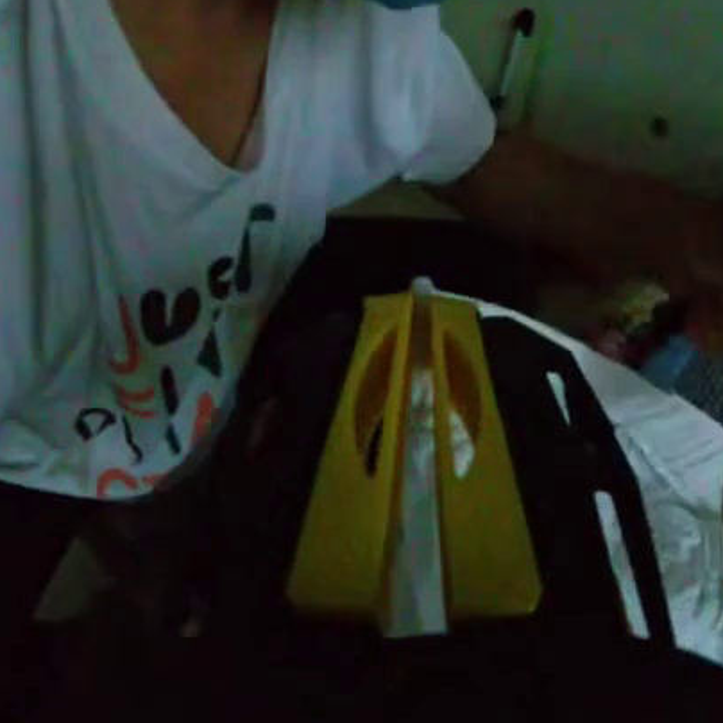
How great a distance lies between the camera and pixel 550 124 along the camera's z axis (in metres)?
1.284

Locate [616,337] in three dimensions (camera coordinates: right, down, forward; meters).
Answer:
(0.283, -0.023, 0.514)

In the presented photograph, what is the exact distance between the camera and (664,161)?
42.05 inches

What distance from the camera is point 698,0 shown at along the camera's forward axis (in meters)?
0.768

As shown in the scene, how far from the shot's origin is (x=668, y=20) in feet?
2.798

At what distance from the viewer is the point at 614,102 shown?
1.091m

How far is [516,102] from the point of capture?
1328 millimetres

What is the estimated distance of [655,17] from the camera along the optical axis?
871 mm

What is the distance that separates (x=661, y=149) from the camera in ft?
3.461

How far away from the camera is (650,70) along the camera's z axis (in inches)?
37.90
